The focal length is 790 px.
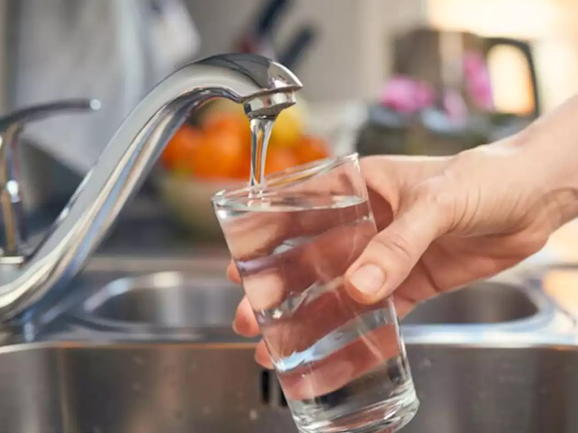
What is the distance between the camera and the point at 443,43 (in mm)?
1829

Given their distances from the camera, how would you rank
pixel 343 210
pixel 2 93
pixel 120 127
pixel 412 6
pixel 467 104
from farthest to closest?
pixel 412 6, pixel 467 104, pixel 2 93, pixel 120 127, pixel 343 210

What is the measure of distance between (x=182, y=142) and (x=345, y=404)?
2.34 ft

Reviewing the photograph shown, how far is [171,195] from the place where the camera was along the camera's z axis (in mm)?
1028

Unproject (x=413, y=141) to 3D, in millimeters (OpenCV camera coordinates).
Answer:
(172, -104, 1094)

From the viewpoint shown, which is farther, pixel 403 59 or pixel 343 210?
pixel 403 59

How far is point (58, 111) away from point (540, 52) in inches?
104

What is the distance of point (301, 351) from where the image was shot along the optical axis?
41cm

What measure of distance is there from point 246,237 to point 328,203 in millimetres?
47

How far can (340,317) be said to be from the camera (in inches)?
16.2

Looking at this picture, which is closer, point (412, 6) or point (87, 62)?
point (87, 62)

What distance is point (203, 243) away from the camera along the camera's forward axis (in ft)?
3.19

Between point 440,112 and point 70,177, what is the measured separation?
23.1 inches

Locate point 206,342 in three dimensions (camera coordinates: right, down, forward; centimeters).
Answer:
(-6, 9, 58)

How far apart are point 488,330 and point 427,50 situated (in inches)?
53.0

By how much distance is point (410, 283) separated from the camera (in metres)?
0.59

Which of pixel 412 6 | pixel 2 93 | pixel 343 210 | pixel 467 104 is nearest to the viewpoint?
pixel 343 210

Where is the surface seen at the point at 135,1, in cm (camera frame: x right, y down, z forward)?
(-22, -31, 113)

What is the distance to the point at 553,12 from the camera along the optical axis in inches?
121

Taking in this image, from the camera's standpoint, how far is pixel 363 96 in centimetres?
202

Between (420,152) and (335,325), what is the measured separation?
2.30ft

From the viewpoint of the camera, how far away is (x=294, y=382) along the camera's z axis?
1.38 feet

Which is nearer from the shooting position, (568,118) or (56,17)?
(568,118)
